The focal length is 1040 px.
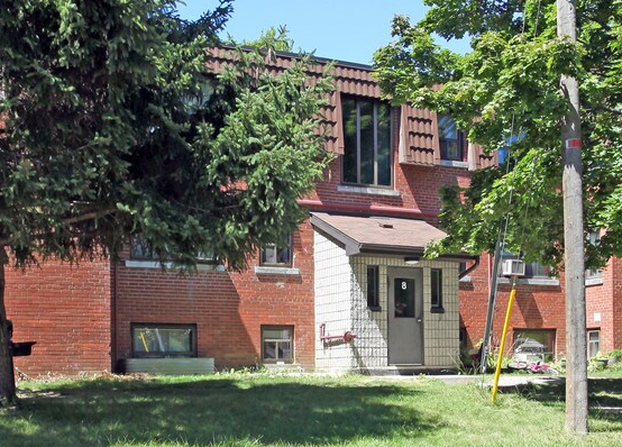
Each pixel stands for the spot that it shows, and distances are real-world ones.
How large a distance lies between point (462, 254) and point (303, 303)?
3.66m

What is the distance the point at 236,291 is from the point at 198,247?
29.8 ft

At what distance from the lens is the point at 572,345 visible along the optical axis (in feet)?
43.5

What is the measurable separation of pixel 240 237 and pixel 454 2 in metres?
6.25

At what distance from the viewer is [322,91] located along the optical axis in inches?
536

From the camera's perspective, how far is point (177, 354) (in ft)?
70.6

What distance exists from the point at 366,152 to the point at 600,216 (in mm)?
10839

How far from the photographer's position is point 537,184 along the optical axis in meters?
14.3

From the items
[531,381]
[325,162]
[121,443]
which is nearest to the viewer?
[121,443]

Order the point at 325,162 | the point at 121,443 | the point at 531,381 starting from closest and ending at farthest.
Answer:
the point at 121,443, the point at 325,162, the point at 531,381

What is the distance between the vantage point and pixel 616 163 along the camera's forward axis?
46.9ft

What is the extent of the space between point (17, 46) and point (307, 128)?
373 centimetres

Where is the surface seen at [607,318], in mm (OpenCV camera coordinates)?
(7532, 2401, 26658)

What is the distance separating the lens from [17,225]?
12296 millimetres

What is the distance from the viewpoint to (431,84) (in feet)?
54.3

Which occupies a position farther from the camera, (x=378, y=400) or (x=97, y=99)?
(x=378, y=400)

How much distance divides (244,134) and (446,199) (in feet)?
16.1

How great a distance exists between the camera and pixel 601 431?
45.0ft

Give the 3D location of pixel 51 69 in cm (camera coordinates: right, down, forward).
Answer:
(-305, -181, 1205)

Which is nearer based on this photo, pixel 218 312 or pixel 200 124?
pixel 200 124

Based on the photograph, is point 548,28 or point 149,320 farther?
point 149,320

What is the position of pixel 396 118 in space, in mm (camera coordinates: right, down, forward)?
(2031, -2488, 24554)

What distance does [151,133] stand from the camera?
1328 centimetres
